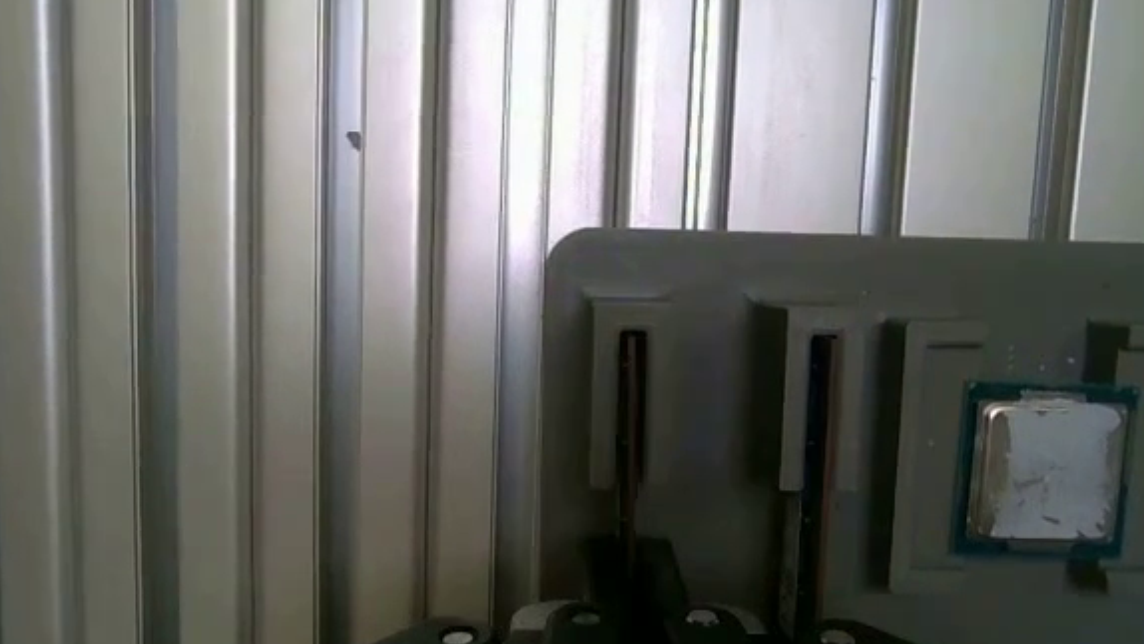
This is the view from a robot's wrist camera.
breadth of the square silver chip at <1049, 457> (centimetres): 3.2
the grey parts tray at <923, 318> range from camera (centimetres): 16.4
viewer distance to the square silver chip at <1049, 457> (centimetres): 15.8
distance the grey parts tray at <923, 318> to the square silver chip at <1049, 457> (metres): 0.037
